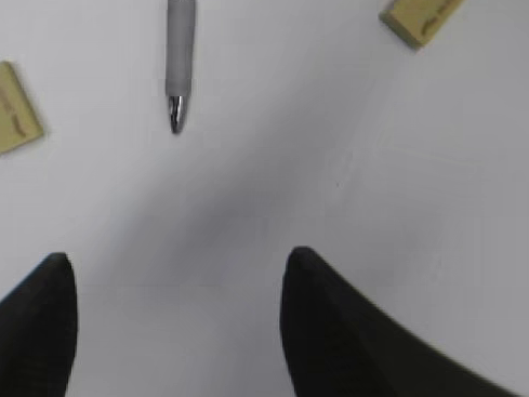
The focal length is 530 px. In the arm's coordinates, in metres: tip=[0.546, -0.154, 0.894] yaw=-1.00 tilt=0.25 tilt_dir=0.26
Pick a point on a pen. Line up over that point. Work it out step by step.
Pen: pixel (181, 38)
Spot straight below the gripper: (158, 190)
Error right in the picture ≈ 0.009 m
Error up in the picture ≈ 0.064 m
Picture right, in the arm's axes = (cos(yaw), sin(yaw)) = (cos(-1.00), sin(-1.00)) = (0.540, -0.841)
Picture up, in the arm's axes = (-sin(yaw), cos(yaw)) = (0.841, 0.540)
Move = error right · picture right + error up · picture up = 0.009 · (0.540, -0.841) + 0.064 · (0.841, 0.540) = (0.059, 0.027) m
Target = tip + move = (0.546, -0.154) + (0.059, 0.027) = (0.605, -0.127) m
Distance to move = √(0.059² + 0.027²) = 0.065 m
Lined up already (within 0.02 m)? 0.065 ≥ 0.02, so no
